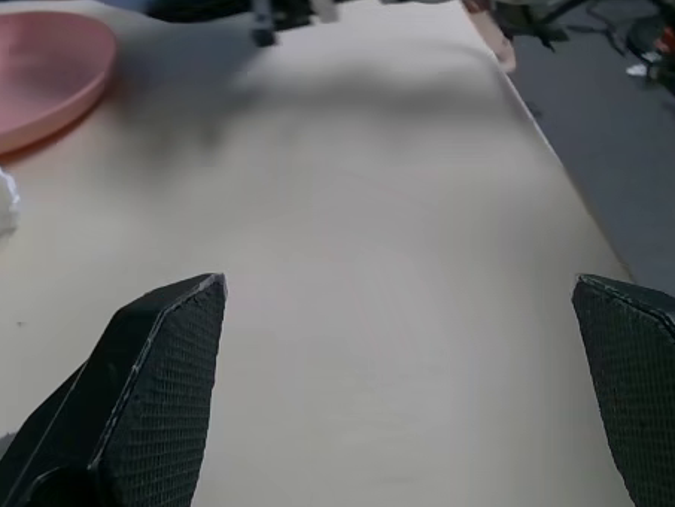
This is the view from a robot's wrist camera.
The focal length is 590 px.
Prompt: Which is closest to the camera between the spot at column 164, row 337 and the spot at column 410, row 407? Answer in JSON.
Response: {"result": "spot at column 164, row 337"}

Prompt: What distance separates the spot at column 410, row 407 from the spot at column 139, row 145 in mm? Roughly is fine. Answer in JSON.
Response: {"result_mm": 237}

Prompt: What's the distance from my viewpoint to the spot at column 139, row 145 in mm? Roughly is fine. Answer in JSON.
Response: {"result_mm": 358}

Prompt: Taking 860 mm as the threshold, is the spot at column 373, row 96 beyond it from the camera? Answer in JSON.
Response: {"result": false}

